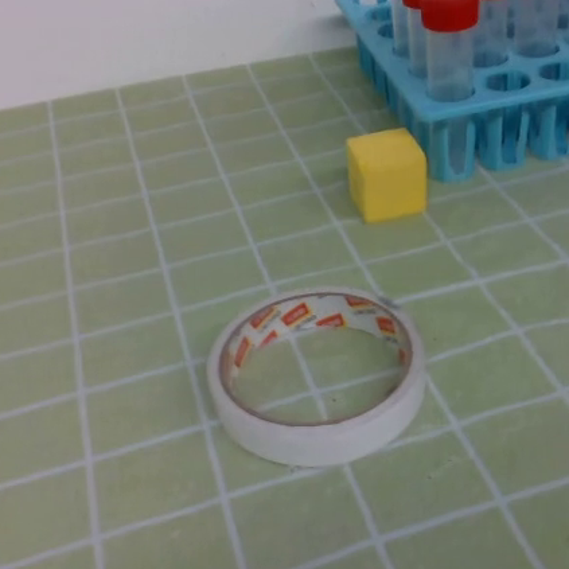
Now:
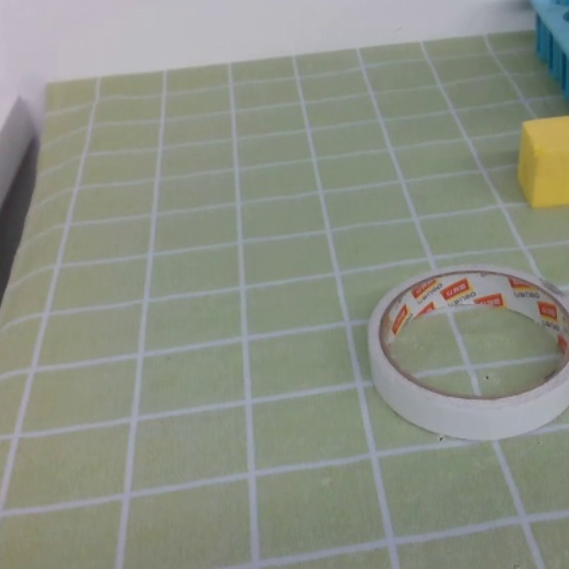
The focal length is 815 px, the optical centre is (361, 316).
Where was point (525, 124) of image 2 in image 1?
[348, 142]
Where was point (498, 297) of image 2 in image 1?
[338, 317]
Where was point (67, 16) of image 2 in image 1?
out of view
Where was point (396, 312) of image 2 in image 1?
[236, 346]
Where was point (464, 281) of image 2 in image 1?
[303, 305]
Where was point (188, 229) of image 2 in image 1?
[14, 282]
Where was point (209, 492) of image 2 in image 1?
[51, 565]
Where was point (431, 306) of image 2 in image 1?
[273, 334]
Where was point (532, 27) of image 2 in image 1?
[353, 43]
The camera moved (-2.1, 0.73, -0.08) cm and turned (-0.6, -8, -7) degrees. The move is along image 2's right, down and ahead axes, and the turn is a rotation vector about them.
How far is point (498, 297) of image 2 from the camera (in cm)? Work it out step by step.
In image 1: (338, 317)
Lens distortion: small
Corrected for the turn = (338, 317) rotated by (0.6, 8, 7) degrees = (452, 313)
Disparity in x = 452 − 498 = -46 px
Pixels from centre = 452 − 361 = 91 px
Depth = (focal length × move right − pixels from centre × move ahead) / disparity = (815 × (-2.1) − 91 × (-0.08)) / (-46) = (-1711.5 − (-7.28)) / (-46) = -1704.22 / (-46) = 37.0 cm
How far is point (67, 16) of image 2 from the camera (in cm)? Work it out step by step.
In image 1: out of view, so can't triangulate
Estimated depth ≈ 58.1 cm
